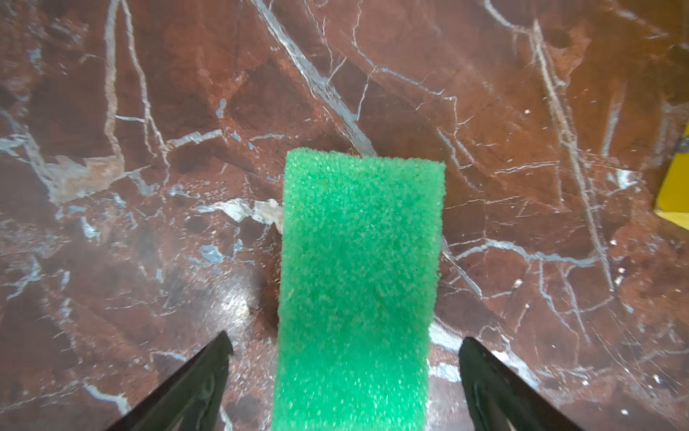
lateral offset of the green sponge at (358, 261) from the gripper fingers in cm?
0.7 right
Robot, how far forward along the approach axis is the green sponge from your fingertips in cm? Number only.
2.0
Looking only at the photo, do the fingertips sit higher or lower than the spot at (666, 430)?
higher
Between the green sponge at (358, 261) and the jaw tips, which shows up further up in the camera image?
the green sponge at (358, 261)
